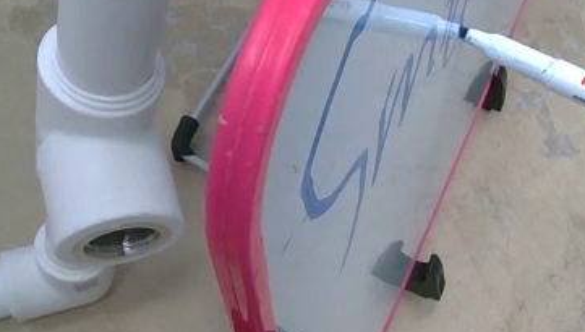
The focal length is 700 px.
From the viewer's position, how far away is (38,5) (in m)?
0.41

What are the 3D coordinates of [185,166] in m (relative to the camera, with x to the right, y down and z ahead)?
(-0.059, 0.001, 0.392)

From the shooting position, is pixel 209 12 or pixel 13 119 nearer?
pixel 13 119

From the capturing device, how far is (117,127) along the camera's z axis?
25.3 cm

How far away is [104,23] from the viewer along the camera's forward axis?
22.1cm

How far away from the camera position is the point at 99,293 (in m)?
0.33

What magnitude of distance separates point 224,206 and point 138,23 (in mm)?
155

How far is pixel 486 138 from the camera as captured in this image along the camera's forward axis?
463 mm

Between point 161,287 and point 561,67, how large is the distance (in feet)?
0.74

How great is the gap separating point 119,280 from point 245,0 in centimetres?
20.1

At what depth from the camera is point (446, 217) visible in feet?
1.39

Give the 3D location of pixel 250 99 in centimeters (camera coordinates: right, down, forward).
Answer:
(-0.4, -0.7, 7.6)

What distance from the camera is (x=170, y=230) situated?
27.0 centimetres

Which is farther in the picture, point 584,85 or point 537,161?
point 537,161

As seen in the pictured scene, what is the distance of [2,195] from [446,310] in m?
0.25

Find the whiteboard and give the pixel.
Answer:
(399, 198)

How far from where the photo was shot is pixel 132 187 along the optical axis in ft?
0.83

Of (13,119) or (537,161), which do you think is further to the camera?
(537,161)
